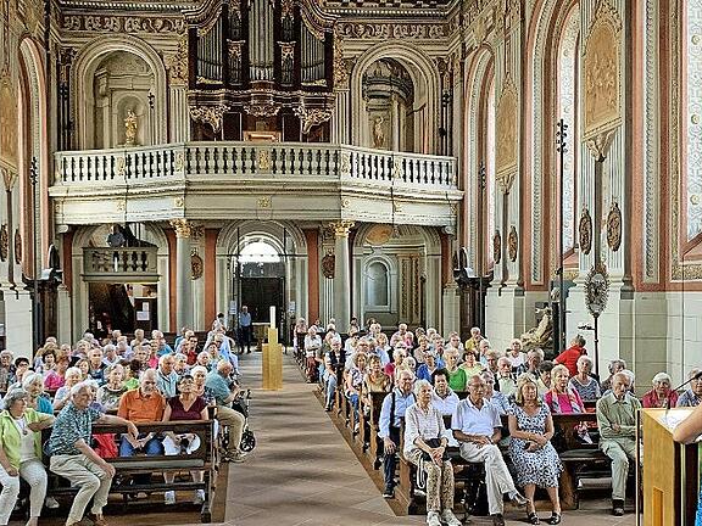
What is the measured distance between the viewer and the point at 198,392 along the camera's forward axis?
1072cm

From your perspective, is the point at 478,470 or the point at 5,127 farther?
the point at 5,127

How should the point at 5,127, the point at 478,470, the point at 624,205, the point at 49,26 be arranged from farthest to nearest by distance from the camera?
the point at 49,26, the point at 5,127, the point at 624,205, the point at 478,470

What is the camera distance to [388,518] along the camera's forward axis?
920 centimetres

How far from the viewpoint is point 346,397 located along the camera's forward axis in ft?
48.5

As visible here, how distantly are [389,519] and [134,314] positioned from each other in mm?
18886

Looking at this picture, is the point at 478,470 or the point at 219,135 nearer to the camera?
the point at 478,470

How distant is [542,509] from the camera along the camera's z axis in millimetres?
9465

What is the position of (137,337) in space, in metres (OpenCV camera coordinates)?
(-3.97, 1.39, 18.20)

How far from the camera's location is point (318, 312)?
26236 mm

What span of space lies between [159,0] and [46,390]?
14.9 meters

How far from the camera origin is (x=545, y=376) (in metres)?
12.9

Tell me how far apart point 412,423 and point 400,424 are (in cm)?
80

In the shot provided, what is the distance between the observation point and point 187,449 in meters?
10.2

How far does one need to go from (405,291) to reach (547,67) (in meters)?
15.1

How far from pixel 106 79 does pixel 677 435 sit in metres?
23.3

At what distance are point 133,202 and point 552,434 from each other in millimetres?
15366

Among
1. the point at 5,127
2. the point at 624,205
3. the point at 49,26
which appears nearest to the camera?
the point at 624,205

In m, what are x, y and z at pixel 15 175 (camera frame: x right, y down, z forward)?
(-7.12, -1.85, 20.74)

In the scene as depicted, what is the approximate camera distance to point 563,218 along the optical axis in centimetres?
1823

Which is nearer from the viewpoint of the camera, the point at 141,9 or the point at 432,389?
the point at 432,389

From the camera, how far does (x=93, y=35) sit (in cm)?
2482

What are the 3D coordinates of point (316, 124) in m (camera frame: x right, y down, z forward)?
(-0.89, -3.52, 25.14)
